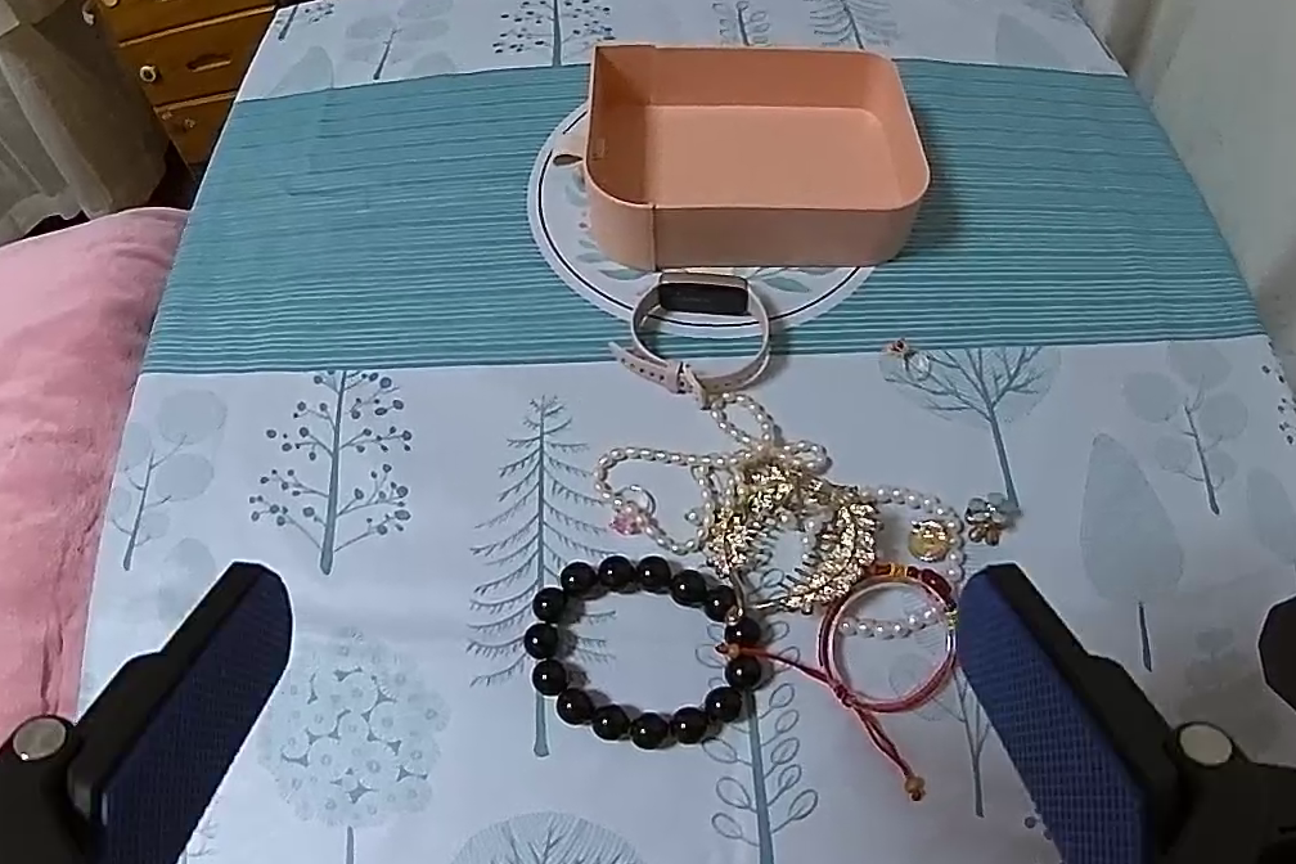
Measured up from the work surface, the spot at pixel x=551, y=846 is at 0.0 centimeters.
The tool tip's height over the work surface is 19.4 centimeters.
